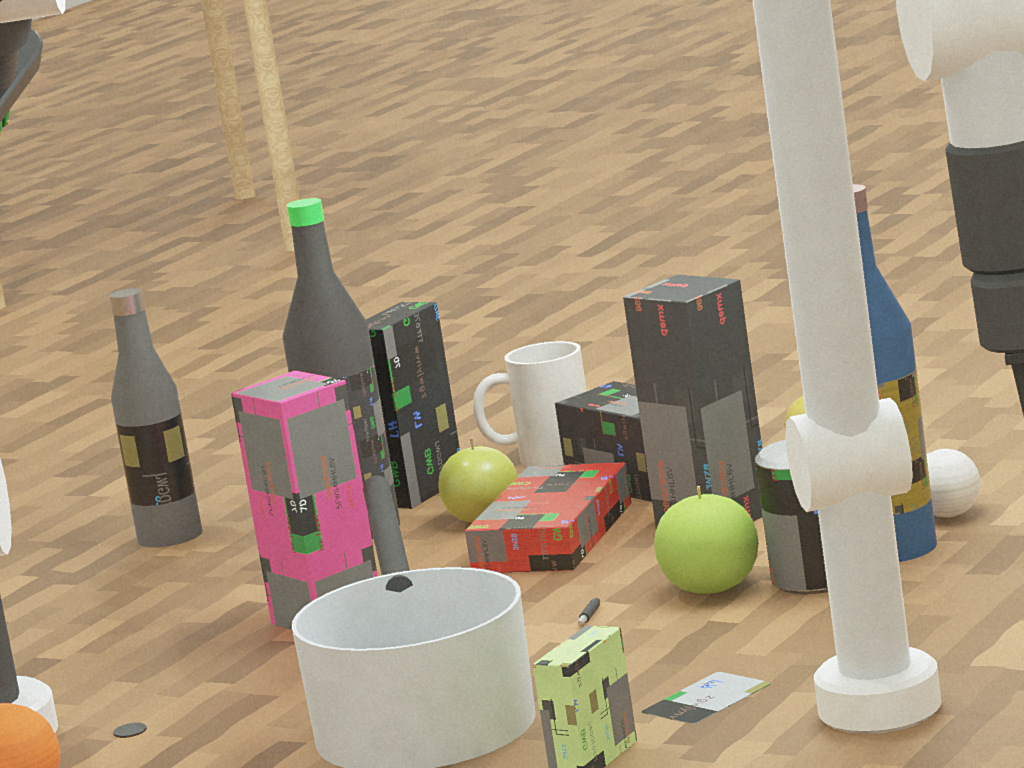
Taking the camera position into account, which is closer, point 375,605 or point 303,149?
point 375,605

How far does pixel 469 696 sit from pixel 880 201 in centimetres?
164.7

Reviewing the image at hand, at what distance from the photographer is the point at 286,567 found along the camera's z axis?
267.0 cm

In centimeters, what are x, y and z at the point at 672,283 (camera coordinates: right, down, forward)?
(13.5, -8.5, 276.6)

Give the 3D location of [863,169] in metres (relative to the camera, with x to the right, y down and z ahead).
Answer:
(0.434, -0.265, 4.048)

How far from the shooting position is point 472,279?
12.434 feet

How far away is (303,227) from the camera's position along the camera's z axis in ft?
9.324

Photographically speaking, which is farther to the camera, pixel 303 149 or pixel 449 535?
pixel 303 149

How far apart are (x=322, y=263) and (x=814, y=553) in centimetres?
54.2

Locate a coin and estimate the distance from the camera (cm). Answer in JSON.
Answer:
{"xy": [129, 730], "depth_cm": 251.5}

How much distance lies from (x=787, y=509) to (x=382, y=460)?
1.513 feet

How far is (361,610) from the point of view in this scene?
2.485m

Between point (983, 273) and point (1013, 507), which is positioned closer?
point (983, 273)

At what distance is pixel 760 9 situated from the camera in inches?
86.13

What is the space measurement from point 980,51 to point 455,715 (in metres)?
0.815

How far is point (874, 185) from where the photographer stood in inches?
155.66

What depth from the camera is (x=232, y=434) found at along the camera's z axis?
3.297 meters

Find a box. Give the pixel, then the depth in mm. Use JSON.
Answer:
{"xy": [585, 699], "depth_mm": 2283}

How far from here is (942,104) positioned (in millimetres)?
4359
